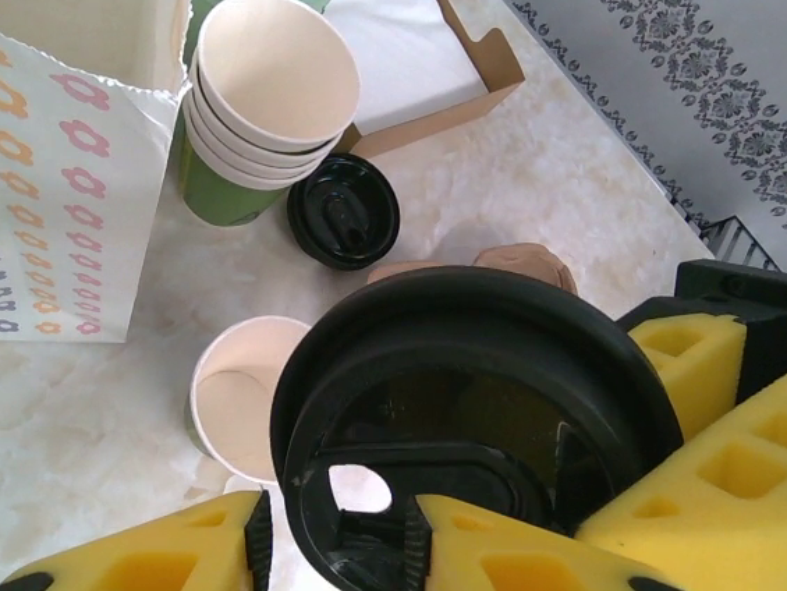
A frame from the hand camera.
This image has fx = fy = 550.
In a copy of this image mirrored left-to-right, is the round black lid at pixel (x=471, y=399) to the left or right of the takeout coffee cup at pixel (x=234, y=399)?
A: left
B: right
A
Moving straight at a fixed speed, which of the takeout coffee cup at pixel (x=234, y=399) or the round black lid at pixel (x=471, y=399) would take the camera fewer seconds to touch?
A: the round black lid
B: the takeout coffee cup
A
If the round black lid at pixel (x=471, y=399) and the takeout coffee cup at pixel (x=234, y=399) traded places, would the takeout coffee cup at pixel (x=234, y=399) then be on the right or left of the round black lid at pixel (x=471, y=399) in the photo?
A: right
B: left
A
If a marble started at the flowered paper bag at pixel (x=25, y=162) and rolled straight toward the right edge of the photo, would it cross the photo's centre line?
A: no
B: yes
B
If a sonar at the camera pinged, whose echo would come back first, the takeout coffee cup at pixel (x=234, y=399) or the round black lid at pixel (x=471, y=399)?
A: the takeout coffee cup
B: the round black lid
B
